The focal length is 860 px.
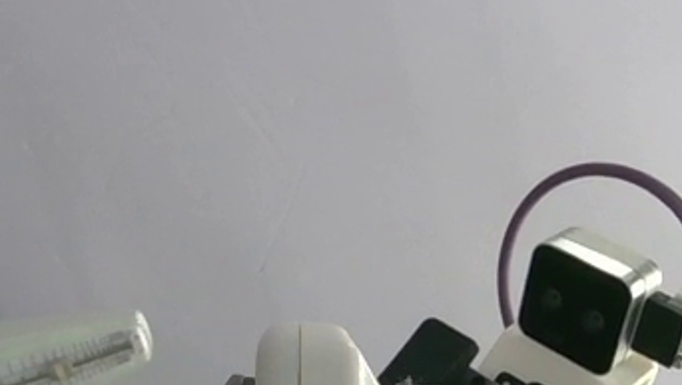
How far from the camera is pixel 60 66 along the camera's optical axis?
2.653ft

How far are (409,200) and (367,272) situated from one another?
0.270 ft

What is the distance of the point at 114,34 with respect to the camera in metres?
0.82

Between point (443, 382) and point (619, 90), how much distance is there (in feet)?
2.18

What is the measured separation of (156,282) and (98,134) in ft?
0.48

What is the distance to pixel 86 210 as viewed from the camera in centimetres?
81.2

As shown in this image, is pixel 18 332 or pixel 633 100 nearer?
pixel 18 332

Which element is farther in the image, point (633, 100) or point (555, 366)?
point (633, 100)

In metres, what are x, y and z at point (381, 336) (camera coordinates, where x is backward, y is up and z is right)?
(-0.853, -0.145, 0.041)

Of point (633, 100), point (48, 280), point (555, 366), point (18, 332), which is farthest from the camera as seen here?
point (633, 100)

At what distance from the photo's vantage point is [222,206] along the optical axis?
2.724 ft

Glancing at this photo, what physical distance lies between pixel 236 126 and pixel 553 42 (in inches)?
12.89

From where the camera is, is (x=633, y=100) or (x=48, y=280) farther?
(x=633, y=100)

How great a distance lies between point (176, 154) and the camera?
0.82 meters

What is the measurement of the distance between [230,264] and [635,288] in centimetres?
57.9

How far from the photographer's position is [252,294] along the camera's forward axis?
32.86 inches

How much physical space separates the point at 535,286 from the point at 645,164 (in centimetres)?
63.1

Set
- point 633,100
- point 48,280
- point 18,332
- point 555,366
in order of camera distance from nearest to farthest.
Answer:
1. point 555,366
2. point 18,332
3. point 48,280
4. point 633,100

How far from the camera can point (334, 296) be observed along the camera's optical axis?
84.7 centimetres

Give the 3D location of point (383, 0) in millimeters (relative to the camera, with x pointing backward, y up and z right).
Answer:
(-854, 181, 42)

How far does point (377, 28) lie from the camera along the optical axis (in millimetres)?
853

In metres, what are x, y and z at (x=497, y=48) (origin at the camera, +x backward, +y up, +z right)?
(-0.872, 0.140, 0.155)

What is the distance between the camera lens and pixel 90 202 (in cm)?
81.2
